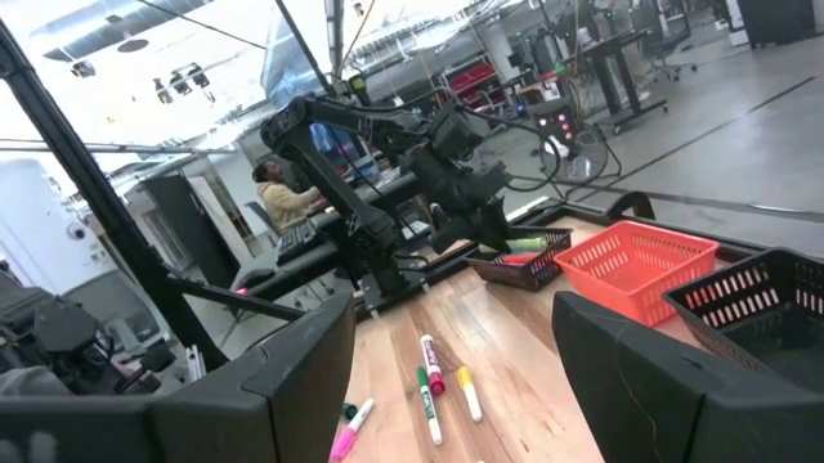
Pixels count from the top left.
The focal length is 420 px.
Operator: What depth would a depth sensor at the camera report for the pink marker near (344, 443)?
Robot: About 469mm.
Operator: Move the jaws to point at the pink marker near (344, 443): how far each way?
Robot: 89mm left, then 331mm down.
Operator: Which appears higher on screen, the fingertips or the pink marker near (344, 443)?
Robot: The fingertips.
